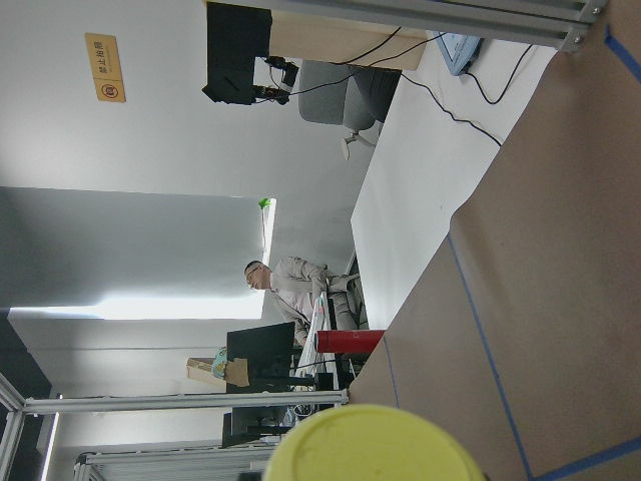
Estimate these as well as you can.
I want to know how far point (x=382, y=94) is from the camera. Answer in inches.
57.4 inches.

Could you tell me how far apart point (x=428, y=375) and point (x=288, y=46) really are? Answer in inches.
32.9 inches.

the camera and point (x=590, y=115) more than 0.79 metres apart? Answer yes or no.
No.

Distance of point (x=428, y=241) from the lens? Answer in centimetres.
113.7 centimetres.

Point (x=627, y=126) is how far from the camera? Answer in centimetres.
45.3 centimetres.

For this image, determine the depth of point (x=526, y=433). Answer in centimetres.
59.2 centimetres.

